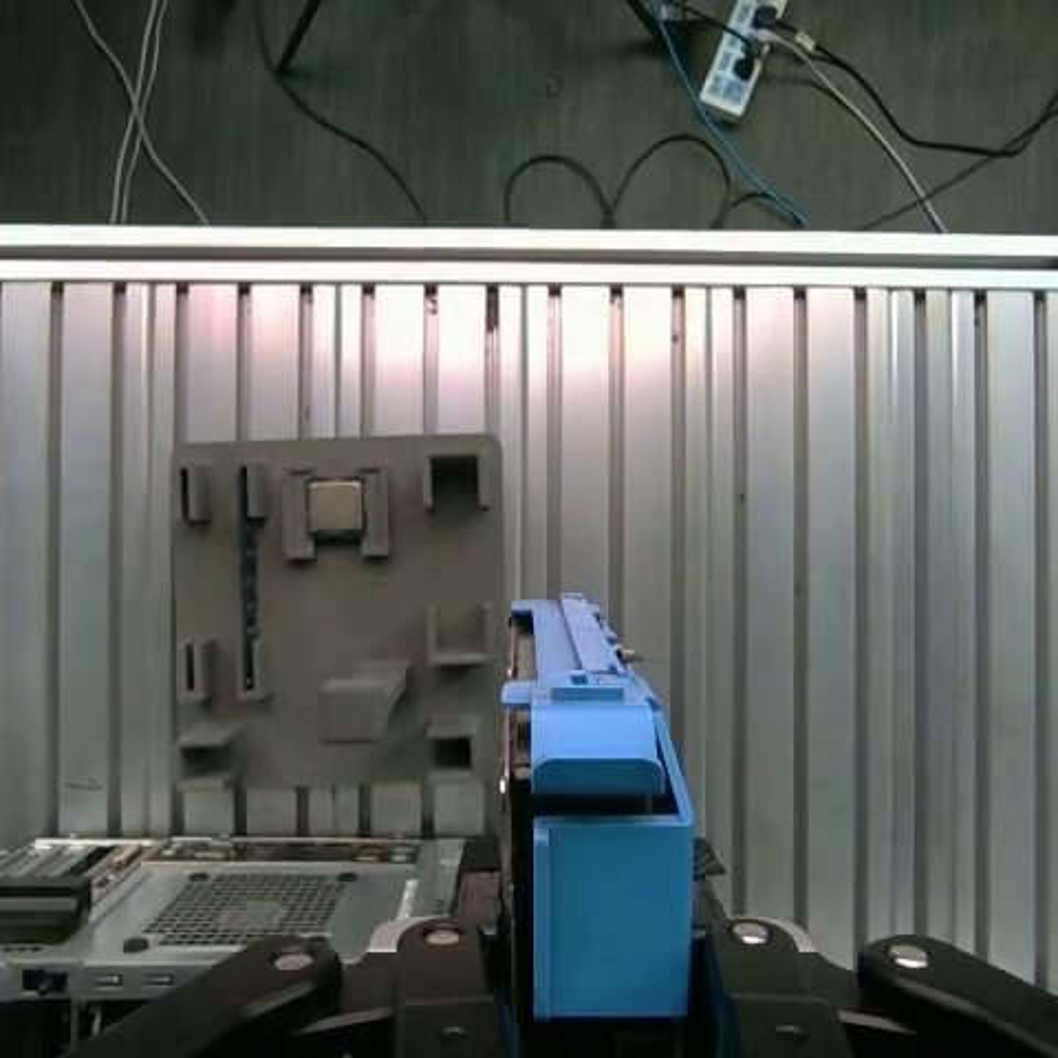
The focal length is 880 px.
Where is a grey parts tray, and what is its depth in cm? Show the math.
Pixel: (336, 563)
Opposite edges: (333, 441), (345, 783)
Span in pixels = √((345 − 333)² + (783 − 441)²) = 342 px
Real span ≈ 21.5 cm
Distance from the camera = focal length × real span / span in pixels = 880 × 21.5 / 342 = 55.3 cm
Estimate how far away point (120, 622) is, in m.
0.555
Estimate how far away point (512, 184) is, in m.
1.413
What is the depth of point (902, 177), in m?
1.427
